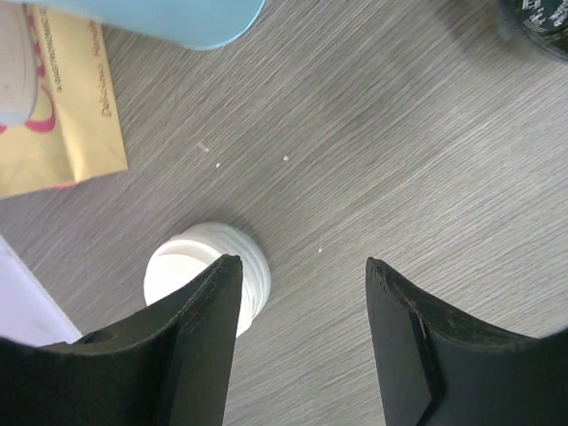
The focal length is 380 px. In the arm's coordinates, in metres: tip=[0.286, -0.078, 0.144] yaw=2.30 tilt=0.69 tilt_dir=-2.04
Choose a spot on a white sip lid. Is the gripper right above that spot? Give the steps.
White sip lid: pixel (17, 72)
Going straight down, the gripper lands at: (357, 198)
Offset right in the image ≈ -0.192 m
Offset up in the image ≈ 0.081 m
Image right, in the arm's axes = (cos(yaw), sin(yaw)) = (cos(2.30), sin(2.30)) = (-0.666, 0.746)
Image up, in the arm's axes = (-sin(yaw), cos(yaw)) = (-0.746, -0.666)
Move = offset right · image right + offset up · image up = -0.192 · (-0.666, 0.746) + 0.081 · (-0.746, -0.666) = (0.067, -0.197) m
Goal = tip + move = (0.286, -0.078) + (0.067, -0.197) = (0.353, -0.275) m
Length of the move = √(0.067² + (-0.197)²) = 0.208 m
Lined up (within 0.02 m)? 0.208 ≥ 0.02, so no
